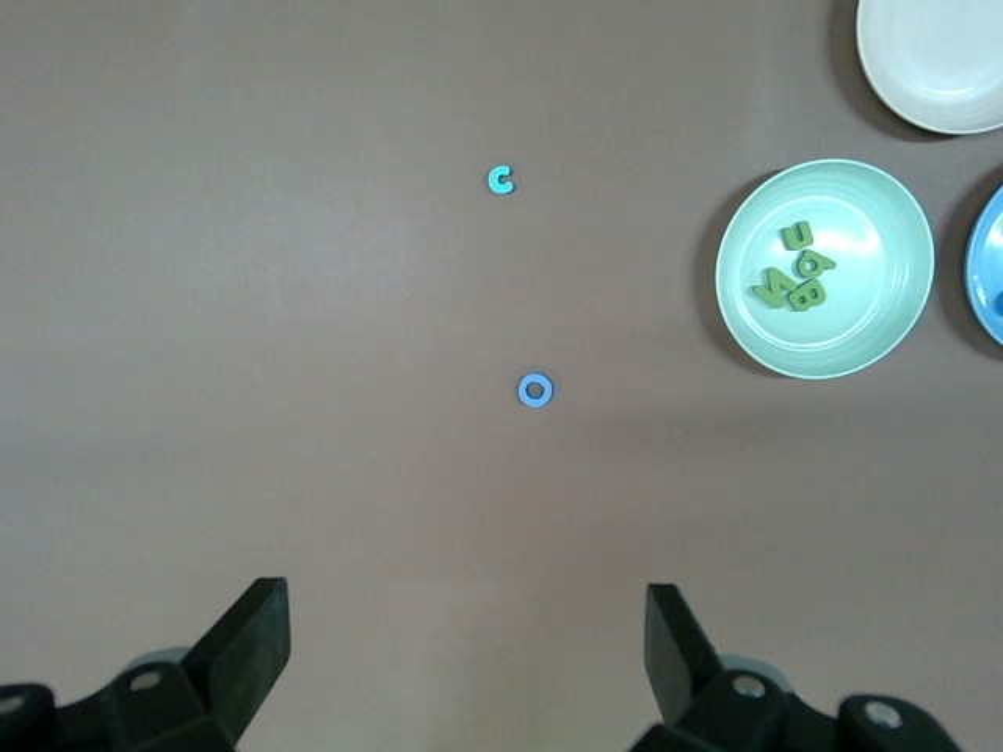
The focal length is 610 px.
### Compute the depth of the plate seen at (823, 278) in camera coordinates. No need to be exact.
roughly 57 centimeters

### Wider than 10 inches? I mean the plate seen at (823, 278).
no

